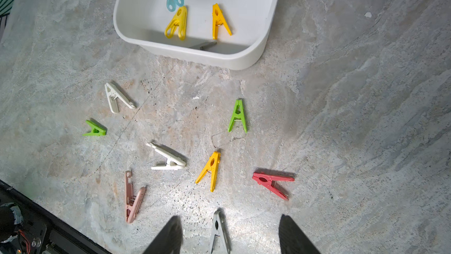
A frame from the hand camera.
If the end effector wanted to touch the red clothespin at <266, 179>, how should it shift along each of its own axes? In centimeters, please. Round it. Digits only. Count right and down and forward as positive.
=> [5, 9, 13]
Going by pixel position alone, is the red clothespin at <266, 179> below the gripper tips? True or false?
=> False
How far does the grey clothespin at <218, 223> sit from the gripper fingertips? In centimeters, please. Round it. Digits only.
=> 19
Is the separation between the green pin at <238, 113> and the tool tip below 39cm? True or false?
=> True
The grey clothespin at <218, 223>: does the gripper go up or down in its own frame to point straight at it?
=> down
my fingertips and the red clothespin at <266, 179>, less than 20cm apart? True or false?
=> True
